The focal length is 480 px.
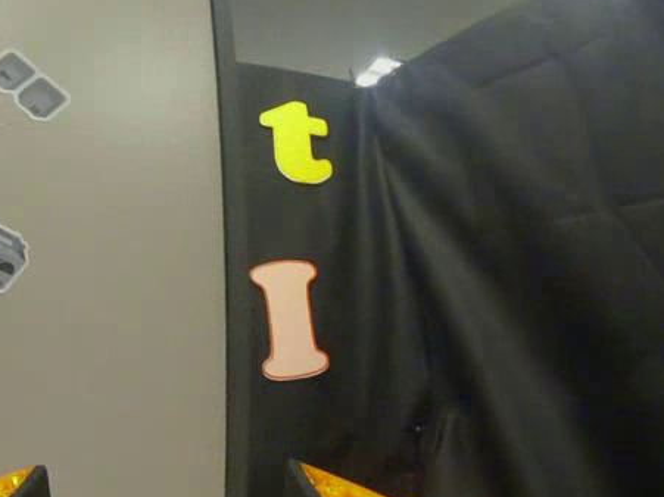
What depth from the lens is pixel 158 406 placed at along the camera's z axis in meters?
0.283

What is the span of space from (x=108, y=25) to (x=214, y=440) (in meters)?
0.369

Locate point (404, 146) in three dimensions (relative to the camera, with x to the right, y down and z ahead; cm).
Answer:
(21.4, -31.6, 128.6)

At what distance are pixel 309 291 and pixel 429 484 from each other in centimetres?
64.5

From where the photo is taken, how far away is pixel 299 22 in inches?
52.82

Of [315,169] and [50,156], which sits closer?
[50,156]

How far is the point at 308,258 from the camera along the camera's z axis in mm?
1231

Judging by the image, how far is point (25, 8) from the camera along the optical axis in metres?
0.260

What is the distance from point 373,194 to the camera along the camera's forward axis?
1.346 metres

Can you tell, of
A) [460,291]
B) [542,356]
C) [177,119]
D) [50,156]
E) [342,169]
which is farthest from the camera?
[342,169]

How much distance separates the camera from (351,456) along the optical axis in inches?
45.63

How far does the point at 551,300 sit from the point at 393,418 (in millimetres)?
534

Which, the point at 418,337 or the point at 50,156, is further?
the point at 418,337

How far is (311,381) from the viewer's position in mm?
1156

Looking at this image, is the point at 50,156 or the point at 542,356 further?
the point at 542,356

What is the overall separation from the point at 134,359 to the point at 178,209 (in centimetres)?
12.1

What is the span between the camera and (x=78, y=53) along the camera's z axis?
0.922 feet

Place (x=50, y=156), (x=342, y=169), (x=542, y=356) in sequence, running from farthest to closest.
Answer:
(x=342, y=169) → (x=542, y=356) → (x=50, y=156)

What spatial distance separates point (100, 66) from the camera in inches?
11.43

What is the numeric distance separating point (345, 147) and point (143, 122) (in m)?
1.112

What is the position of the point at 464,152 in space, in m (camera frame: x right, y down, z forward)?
(0.335, -0.259, 1.102)

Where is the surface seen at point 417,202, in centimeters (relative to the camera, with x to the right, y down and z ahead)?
(23.1, -13.7, 123.5)

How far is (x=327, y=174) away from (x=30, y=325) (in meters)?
1.138
